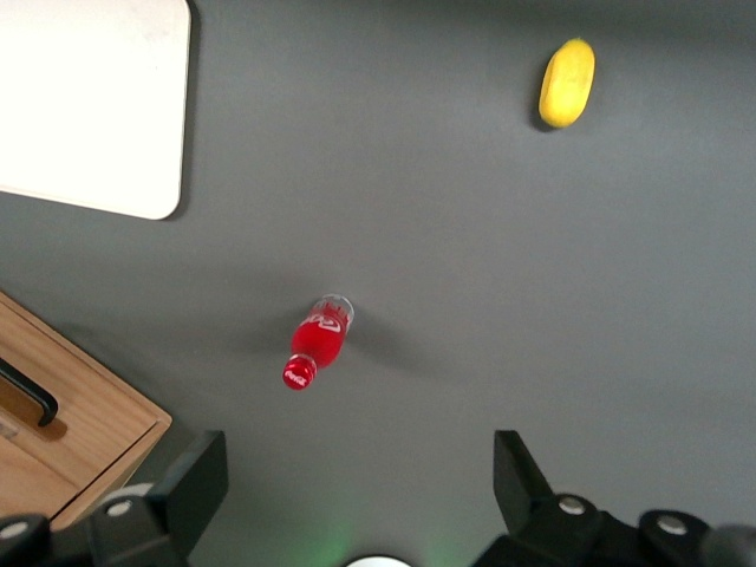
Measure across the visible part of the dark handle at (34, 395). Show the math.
Real size ~ 7.9 cm
Endpoints: (10, 364), (52, 419)
Size in the image = sqrt((52 - 10)**2 + (419 - 364)**2) = 69 px
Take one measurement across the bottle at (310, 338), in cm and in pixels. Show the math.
Real size ~ 5.0 cm
Endpoints: (295, 331), (338, 352)
Size in the image = sqrt((338 - 295)**2 + (352 - 331)**2) = 48 px
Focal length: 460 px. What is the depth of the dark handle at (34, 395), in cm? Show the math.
Distance = focal length * real size / size in the image = 460 * 7.9 / 69 = 52.7 cm
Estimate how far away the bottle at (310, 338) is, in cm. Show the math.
Distance = focal length * real size / size in the image = 460 * 5.0 / 48 = 47.9 cm
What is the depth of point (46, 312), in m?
0.624
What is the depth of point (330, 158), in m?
0.551
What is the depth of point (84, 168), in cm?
56.7
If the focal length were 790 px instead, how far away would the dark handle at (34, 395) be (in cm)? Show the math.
Distance = focal length * real size / size in the image = 790 * 7.9 / 69 = 90.4 cm
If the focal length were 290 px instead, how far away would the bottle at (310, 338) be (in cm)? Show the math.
Distance = focal length * real size / size in the image = 290 * 5.0 / 48 = 30.2 cm
